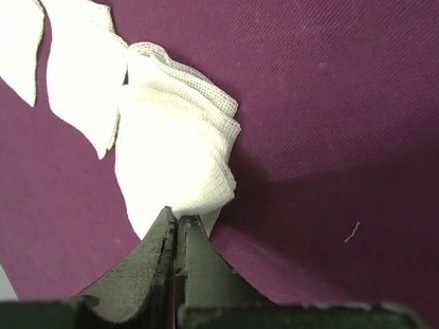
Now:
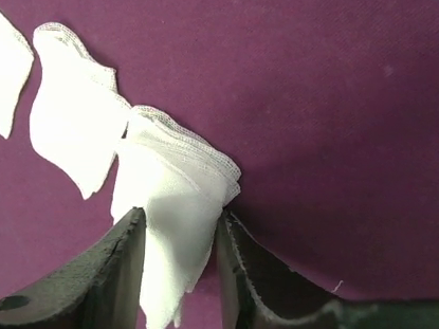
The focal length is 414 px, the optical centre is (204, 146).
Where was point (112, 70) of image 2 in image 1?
[106, 7]
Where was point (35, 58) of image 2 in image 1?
[45, 14]
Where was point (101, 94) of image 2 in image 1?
[100, 37]
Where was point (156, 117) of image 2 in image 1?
[152, 53]
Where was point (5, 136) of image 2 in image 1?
[32, 105]
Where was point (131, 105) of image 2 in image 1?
[128, 44]
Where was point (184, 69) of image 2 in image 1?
out of view
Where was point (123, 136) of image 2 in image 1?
[124, 83]
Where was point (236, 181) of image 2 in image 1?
[234, 113]
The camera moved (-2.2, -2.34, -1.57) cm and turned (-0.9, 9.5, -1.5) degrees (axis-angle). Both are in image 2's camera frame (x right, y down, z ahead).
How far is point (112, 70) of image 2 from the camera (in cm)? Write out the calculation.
Same point in image 1: (106, 7)
Lens distortion: small
Corrected for the turn = (106, 7) rotated by (0.9, -9.5, 1.5) degrees = (33, -12)
Shift in y = -12 - 70 = -82 px
Pixels from centre = -12 - 146 = -158 px
Depth = (focal length * move down - pixels from centre * move ahead) / shift = (414 * (-2.34) - (-158) * (-1.57)) / (-82) = (-968.76 - 248.06) / (-82) = -1216.82 / (-82) = 14.8 cm
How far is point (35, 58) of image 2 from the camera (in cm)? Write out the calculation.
Same point in image 1: (45, 14)
Lens distortion: small
Corrected for the turn = (45, 14) rotated by (0.9, -9.5, 1.5) degrees = (-37, -10)
Shift in x = -37 - 35 = -72 px
Pixels from centre = -37 - 204 = -241 px
Depth = (focal length * move right - pixels from centre * move ahead) / shift = (414 * (-2.2) - (-241) * (-1.57)) / (-72) = (-910.8 - 378.37) / (-72) = -1289.17 / (-72) = 17.9 cm
